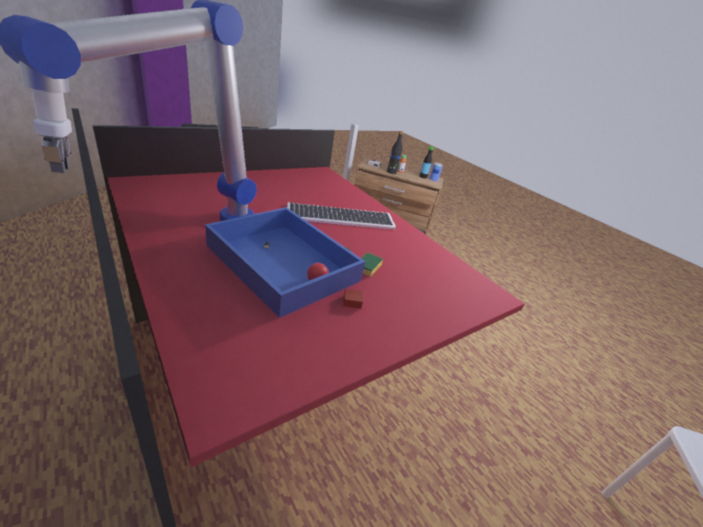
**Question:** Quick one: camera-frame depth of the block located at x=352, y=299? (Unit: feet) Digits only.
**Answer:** 3.2

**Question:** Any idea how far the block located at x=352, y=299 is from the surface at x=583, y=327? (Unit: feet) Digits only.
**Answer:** 7.2

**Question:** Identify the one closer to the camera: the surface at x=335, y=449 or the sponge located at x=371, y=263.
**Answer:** sponge located at x=371, y=263

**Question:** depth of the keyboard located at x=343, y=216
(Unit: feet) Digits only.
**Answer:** 4.7

